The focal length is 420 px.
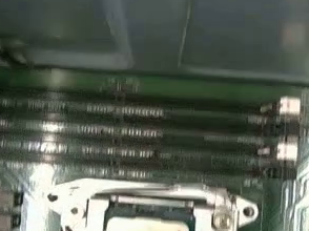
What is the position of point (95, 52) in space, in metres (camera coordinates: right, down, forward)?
(-0.027, -0.029, 0.198)

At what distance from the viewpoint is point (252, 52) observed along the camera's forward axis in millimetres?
171

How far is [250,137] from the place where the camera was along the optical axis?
19.9 cm

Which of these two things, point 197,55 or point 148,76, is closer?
point 197,55

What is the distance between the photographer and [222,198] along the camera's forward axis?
0.638ft

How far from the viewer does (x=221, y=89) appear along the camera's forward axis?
7.99 inches

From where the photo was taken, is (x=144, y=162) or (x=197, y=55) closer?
(x=197, y=55)

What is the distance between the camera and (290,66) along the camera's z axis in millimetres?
187

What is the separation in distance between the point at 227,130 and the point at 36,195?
0.097 metres

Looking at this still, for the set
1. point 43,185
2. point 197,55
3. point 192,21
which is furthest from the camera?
point 43,185

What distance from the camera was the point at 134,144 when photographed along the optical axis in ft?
0.658

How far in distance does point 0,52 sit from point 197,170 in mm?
107

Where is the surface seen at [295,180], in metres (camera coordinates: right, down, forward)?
(0.068, 0.031, 0.199)

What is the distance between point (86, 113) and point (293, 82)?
3.96 inches

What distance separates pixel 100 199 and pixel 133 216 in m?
0.017

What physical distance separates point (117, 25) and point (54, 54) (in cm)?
6.0

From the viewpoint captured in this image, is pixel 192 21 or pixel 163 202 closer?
pixel 192 21

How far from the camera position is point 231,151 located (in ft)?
0.652

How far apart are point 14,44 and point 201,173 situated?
10.5 cm

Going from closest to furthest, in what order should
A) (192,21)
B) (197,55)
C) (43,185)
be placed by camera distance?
(192,21) < (197,55) < (43,185)

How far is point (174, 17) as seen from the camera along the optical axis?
0.141 meters

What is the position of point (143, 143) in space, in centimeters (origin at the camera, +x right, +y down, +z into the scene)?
(-0.5, 1.4, 20.1)

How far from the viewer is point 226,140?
0.655 feet
